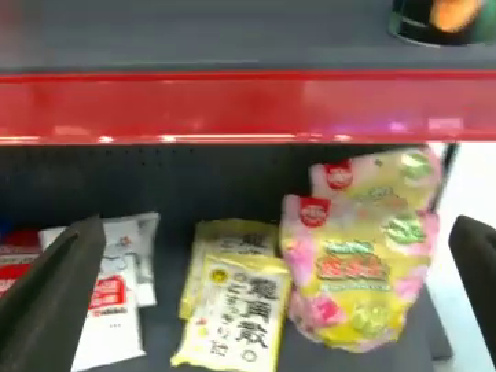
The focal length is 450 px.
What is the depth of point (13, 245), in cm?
74.0
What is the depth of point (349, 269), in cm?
52.8
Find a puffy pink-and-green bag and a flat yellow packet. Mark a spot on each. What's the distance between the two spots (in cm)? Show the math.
Puffy pink-and-green bag: at (360, 261), depth: about 51.8 cm
Flat yellow packet: at (235, 302), depth: about 62.7 cm
Gap across the image: about 15.7 cm
Depth gap = 62.7 - 51.8 = 10.9 cm
Straight-line distance = sqrt(gap across the image^2 + depth gap^2) = sqrt(15.7^2 + 10.9^2) = 19.1 cm
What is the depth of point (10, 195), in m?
0.74
